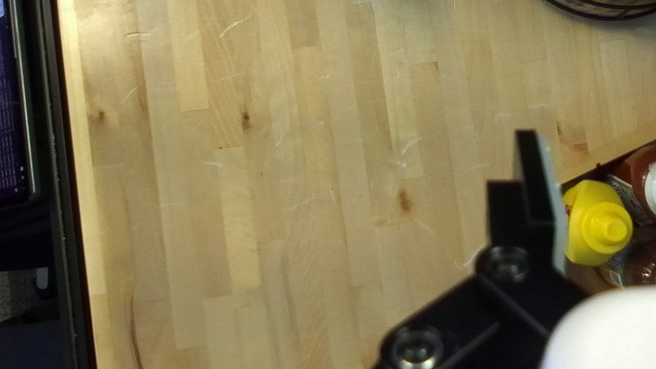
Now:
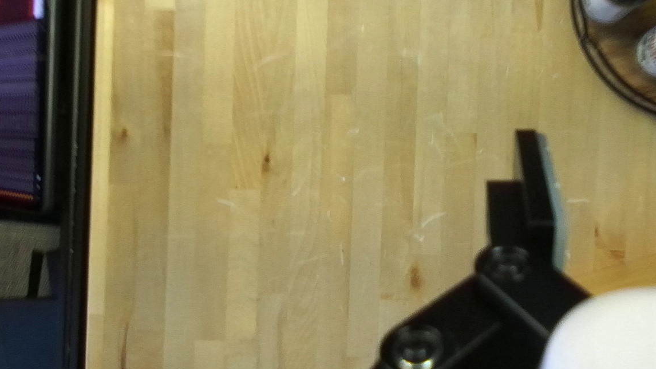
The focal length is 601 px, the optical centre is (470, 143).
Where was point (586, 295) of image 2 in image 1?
on the gripper
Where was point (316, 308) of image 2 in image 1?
[316, 247]
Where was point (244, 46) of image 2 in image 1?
[207, 16]
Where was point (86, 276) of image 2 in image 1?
[83, 260]
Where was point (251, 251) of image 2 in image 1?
[245, 205]
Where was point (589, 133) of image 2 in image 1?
[536, 45]
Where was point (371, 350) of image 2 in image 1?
[374, 277]
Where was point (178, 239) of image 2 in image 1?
[171, 207]
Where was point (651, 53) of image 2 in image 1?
out of view
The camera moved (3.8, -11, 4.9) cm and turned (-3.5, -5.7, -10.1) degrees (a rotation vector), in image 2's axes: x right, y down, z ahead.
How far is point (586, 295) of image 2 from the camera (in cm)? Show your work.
Same point in image 1: it moves with the camera, so can't triangulate
Depth ~ 10.1 cm
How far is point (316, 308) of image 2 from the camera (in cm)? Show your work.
Same point in image 1: (316, 247)
Lens distortion: small
Without the rotation = (316, 247) rotated by (3.5, 5.7, 10.1) degrees = (367, 185)
Parallax in y = 185 - 308 = -123 px
Pixels from centre = 185 - 143 = 42 px
Depth = (focal length * move down - pixels from centre * move ahead) / parallax = (601 * (-11) - 42 * 4.9) / (-123) = (-6611 - 205.8) / (-123) = -6816.8 / (-123) = 55.4 cm
